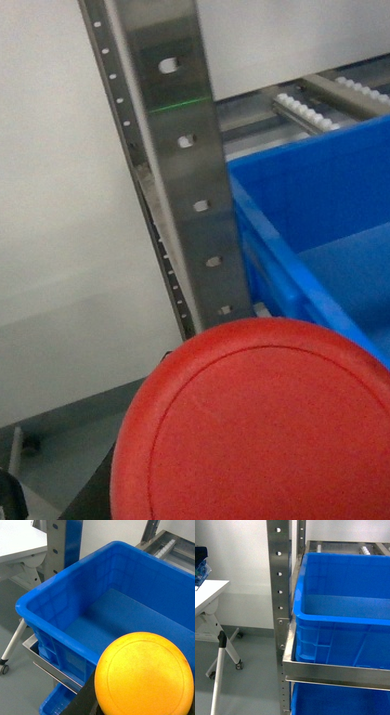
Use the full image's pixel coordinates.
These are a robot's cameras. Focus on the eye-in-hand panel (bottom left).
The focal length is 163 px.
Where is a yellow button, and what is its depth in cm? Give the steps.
Position in the image: (143, 672)
Edge pixels: (94, 673), (192, 673)
Span in the image = 192 − 94 = 98 px
Real span ≈ 4.1 cm
Distance from the camera = focal length × real span / span in the image = 163 × 4.1 / 98 = 6.8 cm
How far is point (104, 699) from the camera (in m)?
0.062
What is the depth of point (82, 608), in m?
0.430
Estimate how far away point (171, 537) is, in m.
0.913
